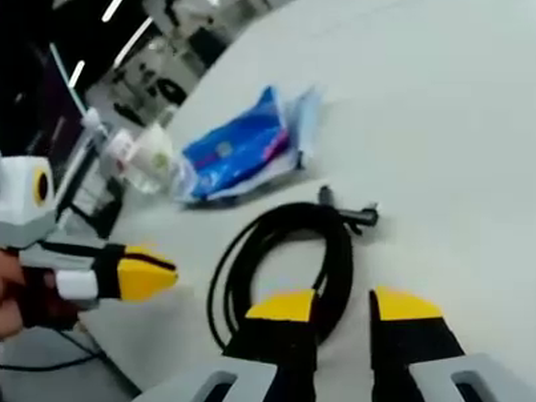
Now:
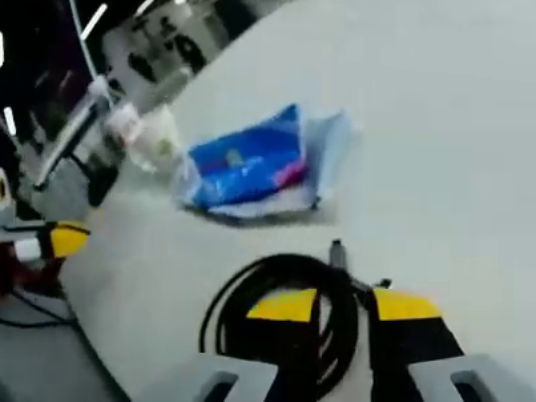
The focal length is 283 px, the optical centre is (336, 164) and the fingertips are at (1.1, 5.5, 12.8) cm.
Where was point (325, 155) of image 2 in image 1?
[302, 122]
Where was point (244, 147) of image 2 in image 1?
[231, 137]
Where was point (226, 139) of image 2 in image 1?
[215, 132]
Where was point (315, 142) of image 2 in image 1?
[294, 116]
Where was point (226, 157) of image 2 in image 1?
[217, 150]
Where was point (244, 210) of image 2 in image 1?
[238, 189]
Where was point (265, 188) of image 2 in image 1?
[255, 165]
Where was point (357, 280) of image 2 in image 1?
[345, 209]
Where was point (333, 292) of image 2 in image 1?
[325, 232]
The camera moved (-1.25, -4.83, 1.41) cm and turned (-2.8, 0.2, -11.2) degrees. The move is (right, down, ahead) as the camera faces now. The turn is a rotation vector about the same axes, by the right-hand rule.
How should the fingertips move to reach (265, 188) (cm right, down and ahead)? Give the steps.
In image 1: (255, 165)
Lens distortion: small
With the camera's turn undone = (255, 165) rotated by (2.8, -0.2, 11.2) degrees = (256, 135)
Parallax in y = 135 - 188 = -53 px
Pixels from centre = 135 - 164 = -29 px
Depth = (focal length * move down - pixels from centre * move ahead) / parallax = (283 * (-4.83) - (-29) * 1.41) / (-53) = (-1366.89 - (-40.89)) / (-53) = -1326 / (-53) = 25.0 cm
Right of the camera ~ -6.5 cm
Down from the camera ~ 2.2 cm
Offset = (right, down, depth) - fingertips = (-6.5, 2.2, 25.0) - (1.1, 5.5, 12.8) = (-7.6, -3.3, 12.2) cm
Between the fingers? no
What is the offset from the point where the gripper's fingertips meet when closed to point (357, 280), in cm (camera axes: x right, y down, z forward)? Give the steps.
In image 1: (345, 209)
Lens distortion: too large to triangulate
Estimated depth ~ 16.0 cm
Right of the camera ~ 1.2 cm
Down from the camera ~ 7.0 cm
Offset = (right, down, depth) - fingertips = (1.2, 7.0, 16.0) - (1.1, 5.5, 12.8) = (0.1, 1.5, 3.2) cm
Between the fingers? no
